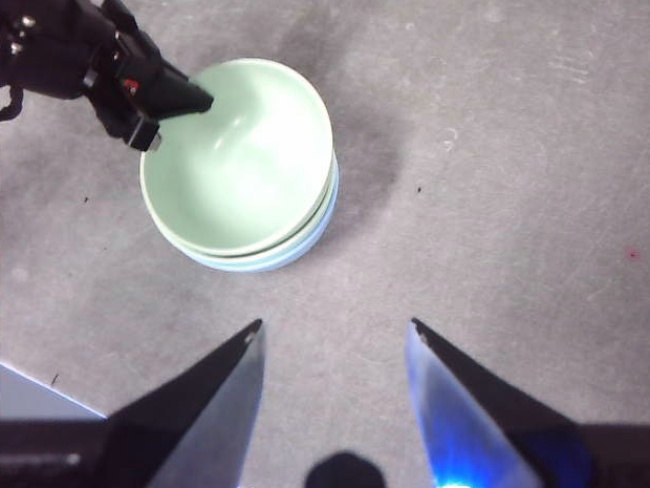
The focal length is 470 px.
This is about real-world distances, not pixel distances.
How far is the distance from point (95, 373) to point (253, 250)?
0.580ft

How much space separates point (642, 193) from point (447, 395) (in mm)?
335

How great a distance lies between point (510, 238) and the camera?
354 millimetres

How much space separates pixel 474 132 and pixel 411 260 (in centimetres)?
12.2

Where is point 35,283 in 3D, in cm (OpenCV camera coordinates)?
(-25.0, 3.4, 41.7)

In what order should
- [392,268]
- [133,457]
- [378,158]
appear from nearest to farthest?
[133,457] < [392,268] < [378,158]

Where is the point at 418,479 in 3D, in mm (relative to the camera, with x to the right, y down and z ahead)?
(62, 154, 312)

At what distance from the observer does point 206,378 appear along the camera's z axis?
9.5cm

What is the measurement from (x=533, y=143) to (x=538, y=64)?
78 mm

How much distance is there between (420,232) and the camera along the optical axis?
36.9cm

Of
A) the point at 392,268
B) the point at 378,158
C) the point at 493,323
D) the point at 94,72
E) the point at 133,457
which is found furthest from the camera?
the point at 378,158

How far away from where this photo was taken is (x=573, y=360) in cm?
31.8

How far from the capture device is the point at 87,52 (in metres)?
0.273

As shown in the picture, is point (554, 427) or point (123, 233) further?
point (123, 233)

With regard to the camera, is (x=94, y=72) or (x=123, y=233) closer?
(x=94, y=72)

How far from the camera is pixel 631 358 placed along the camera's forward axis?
0.312 m

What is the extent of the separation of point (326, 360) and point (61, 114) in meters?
0.363

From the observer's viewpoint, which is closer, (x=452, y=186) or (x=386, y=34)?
(x=452, y=186)

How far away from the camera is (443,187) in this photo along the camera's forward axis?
37.7 cm

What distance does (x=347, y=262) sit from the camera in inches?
14.66

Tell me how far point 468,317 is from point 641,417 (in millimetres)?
122

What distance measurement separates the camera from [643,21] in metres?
0.397

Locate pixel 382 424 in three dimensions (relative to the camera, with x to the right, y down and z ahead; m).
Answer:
(0.039, 0.124, 0.327)
